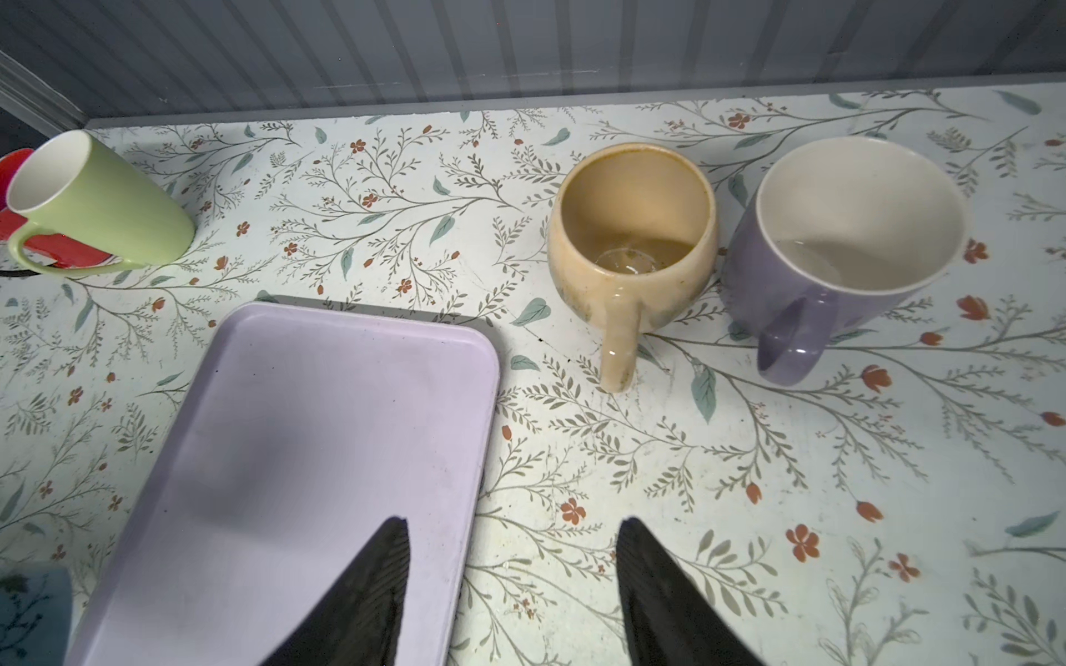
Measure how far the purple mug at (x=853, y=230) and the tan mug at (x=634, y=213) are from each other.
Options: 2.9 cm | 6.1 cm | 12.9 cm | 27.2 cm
12.9 cm

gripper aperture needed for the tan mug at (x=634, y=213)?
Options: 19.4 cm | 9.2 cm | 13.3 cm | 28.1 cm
9.2 cm

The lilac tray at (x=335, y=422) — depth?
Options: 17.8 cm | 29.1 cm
29.1 cm

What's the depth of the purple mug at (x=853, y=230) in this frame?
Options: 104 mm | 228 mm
228 mm

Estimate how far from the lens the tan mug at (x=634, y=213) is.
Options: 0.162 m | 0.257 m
0.257 m

